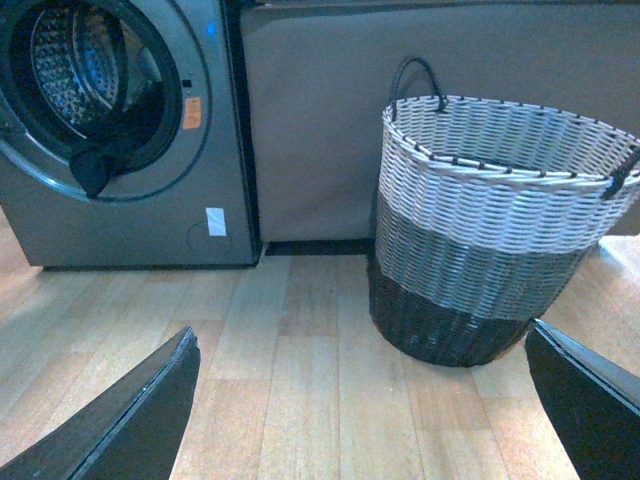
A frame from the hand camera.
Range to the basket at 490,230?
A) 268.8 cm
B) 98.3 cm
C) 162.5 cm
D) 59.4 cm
D
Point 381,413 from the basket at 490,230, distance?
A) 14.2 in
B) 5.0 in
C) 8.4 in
A
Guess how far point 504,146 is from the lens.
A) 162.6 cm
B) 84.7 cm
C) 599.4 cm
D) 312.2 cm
B
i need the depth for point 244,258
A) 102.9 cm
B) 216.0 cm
A
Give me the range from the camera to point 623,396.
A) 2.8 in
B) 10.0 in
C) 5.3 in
A
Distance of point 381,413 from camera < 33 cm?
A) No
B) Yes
A
